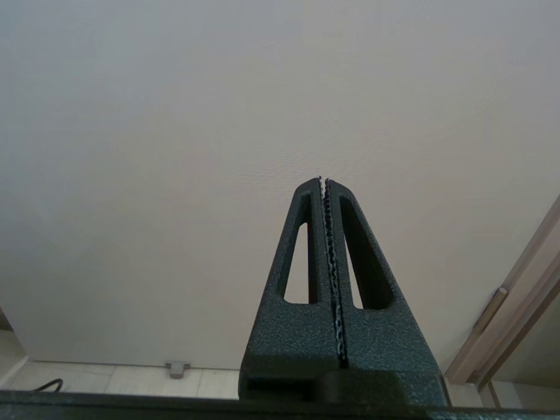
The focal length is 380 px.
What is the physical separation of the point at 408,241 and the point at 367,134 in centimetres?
20.1

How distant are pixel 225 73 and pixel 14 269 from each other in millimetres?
520

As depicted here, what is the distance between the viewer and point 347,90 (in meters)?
0.44

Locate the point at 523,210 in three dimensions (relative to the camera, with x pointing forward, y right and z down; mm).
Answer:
(529, 356, 1)

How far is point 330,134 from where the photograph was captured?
1.548 feet

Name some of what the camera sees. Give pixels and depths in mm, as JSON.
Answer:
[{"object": "small door stop", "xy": [177, 367], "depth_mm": 790}]

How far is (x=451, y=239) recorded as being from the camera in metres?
0.57

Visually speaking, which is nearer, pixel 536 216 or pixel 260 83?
pixel 260 83

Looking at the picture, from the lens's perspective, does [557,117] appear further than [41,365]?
No

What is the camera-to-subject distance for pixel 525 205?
1.722 feet

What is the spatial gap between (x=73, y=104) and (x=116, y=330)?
469mm

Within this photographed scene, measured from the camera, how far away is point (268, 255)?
0.60 m

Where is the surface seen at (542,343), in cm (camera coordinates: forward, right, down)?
(66.9, 48.9, 24.9)

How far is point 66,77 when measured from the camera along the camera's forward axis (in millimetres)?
440

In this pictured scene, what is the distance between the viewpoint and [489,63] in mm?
411

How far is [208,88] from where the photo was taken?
17.40 inches

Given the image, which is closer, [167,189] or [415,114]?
[415,114]
